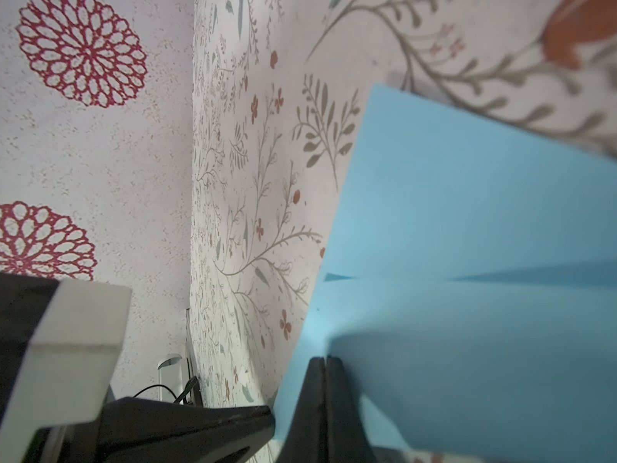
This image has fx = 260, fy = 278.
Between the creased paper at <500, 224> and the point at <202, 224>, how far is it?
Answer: 41.2 centimeters.
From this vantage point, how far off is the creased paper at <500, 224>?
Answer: 4.8 centimeters.
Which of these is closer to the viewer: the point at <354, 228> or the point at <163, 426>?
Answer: The point at <354, 228>.
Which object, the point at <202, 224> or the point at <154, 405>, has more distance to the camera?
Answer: The point at <202, 224>.
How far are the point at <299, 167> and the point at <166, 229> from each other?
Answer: 56.4 centimeters.
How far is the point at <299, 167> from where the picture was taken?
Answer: 12.4 centimeters.
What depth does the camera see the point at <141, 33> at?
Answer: 50.6 centimeters.
